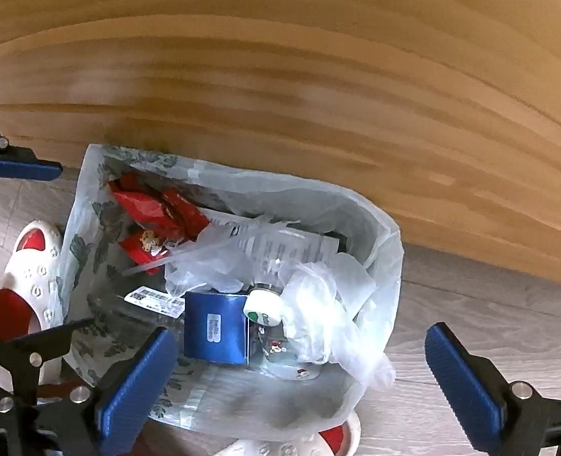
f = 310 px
### How far from the camera would you say point (539,191) is, in metres?
~0.133 m.

### How far from the camera would you say point (45,334) is, in metres?
~0.113 m.

### How far from the camera would you say point (424,6) is, in metres?
~0.064 m.

### How far from the camera would you say point (325,9) is, in metres?
~0.077 m.

